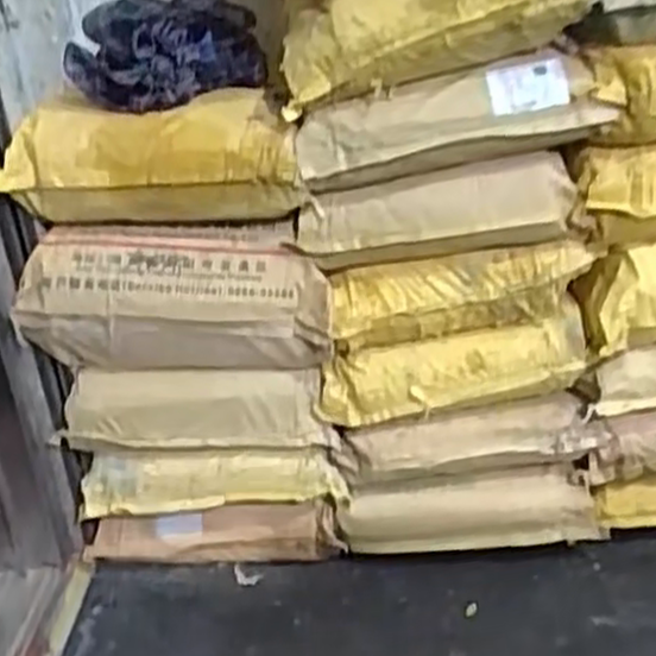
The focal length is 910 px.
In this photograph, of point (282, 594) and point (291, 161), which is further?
point (282, 594)

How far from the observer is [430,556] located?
1.435 meters

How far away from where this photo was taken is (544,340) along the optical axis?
1.341 meters

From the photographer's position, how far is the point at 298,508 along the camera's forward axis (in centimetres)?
143.5

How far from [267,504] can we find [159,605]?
0.754 feet

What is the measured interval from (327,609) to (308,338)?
1.362 ft

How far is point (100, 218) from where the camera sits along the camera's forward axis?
1303 mm

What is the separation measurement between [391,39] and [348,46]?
0.059 metres

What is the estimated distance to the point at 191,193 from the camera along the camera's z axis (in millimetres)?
1245

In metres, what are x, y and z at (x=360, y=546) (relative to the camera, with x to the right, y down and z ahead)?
(0.052, 0.348, 1.451)

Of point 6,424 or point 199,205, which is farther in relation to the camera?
point 6,424

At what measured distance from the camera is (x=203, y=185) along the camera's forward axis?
1226mm

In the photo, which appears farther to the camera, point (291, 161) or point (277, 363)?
point (277, 363)

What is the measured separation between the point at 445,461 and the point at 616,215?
439 millimetres

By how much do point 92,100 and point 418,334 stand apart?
0.590 m

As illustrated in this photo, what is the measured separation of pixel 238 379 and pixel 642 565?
673mm

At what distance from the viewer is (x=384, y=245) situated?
51.92 inches

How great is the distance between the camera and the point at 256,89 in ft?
4.361

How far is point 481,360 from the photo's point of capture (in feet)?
4.405

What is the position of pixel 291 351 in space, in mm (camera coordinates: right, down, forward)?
(-54, 35, 1356)

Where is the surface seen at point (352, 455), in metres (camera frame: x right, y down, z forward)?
(0.037, 0.197, 1.403)
